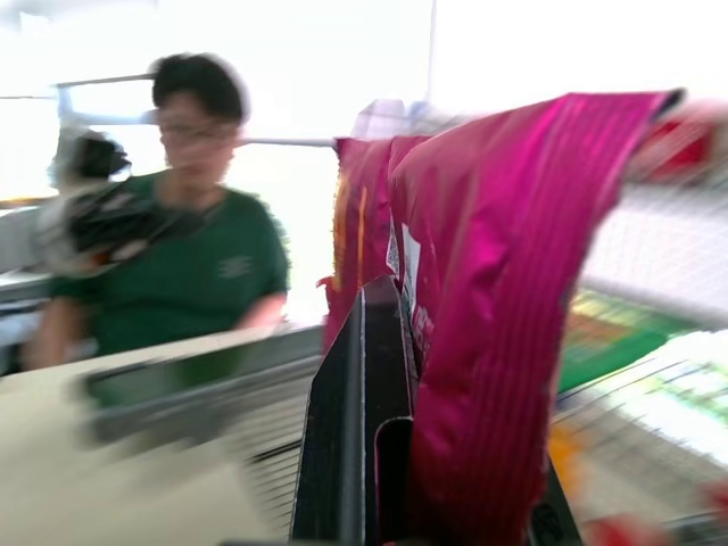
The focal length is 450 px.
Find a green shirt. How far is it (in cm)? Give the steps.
Pixel: (190, 287)
Edge pixels: (89, 331), (277, 234)
Size in pixels = √((277 - 89)² + (331 - 234)²) = 212 px
True size ≈ 44.3 cm
Distance from the camera = focal length × true size / size in pixels = 450 × 44.3 / 212 = 94.0 cm
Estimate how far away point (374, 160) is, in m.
0.126
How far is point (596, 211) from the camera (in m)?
0.049
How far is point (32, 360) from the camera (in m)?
0.880
